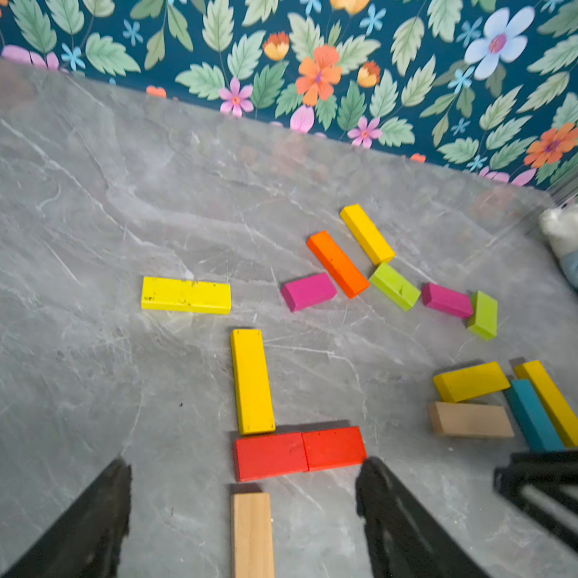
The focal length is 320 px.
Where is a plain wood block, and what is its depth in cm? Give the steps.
Position in the image: (252, 524)
Opposite edges: (233, 536), (272, 535)
Apparent size = √((272 - 233)² + (536 - 535)²) = 39 px
Real size ≈ 2.9 cm
Distance = focal length · real size / apparent size = 320 · 2.9 / 39 = 23.8 cm
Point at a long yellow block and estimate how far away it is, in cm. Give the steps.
Position in the image: (165, 294)
Opposite edges: (142, 292), (231, 300)
Apparent size = √((231 - 142)² + (300 - 292)²) = 89 px
Real size ≈ 8.8 cm
Distance = focal length · real size / apparent size = 320 · 8.8 / 89 = 31.6 cm
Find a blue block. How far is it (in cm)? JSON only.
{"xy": [525, 404], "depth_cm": 36.4}
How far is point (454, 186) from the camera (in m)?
0.606
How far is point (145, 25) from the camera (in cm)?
46.1
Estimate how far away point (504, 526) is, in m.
0.304
